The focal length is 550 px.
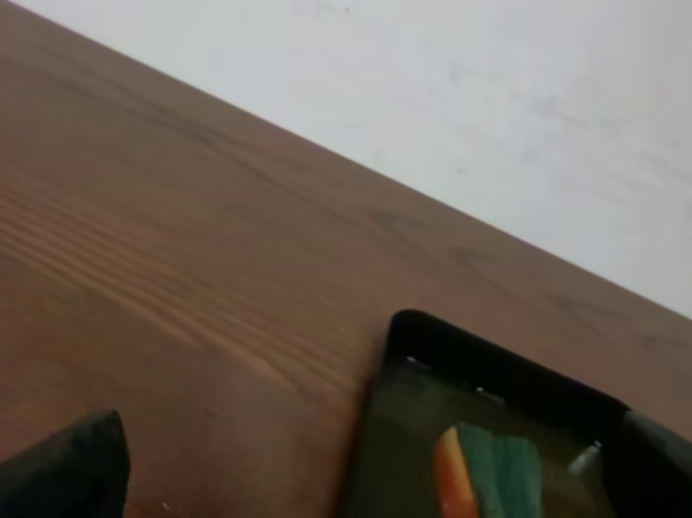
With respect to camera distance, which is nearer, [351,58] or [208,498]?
[208,498]

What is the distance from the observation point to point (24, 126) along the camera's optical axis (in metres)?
0.438

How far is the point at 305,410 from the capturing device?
31.3 cm

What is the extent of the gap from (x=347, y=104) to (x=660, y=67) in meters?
0.306

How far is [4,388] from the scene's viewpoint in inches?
10.25

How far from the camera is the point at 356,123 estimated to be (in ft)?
1.947

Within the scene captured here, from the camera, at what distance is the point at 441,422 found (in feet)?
1.108

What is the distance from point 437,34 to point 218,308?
353 mm

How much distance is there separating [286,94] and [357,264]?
9.77 inches

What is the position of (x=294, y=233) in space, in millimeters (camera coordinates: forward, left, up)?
(455, 41, 21)

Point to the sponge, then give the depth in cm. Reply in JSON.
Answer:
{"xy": [500, 483], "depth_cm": 27.8}

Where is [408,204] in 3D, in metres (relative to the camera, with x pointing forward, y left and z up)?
(0.574, -0.066, 0.057)

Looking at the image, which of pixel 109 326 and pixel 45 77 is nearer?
pixel 109 326

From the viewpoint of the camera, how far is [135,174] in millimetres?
439

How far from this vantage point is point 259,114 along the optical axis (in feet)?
2.031

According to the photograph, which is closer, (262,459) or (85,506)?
(85,506)

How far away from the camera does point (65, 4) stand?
2.023 feet

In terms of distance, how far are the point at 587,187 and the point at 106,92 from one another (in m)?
0.491
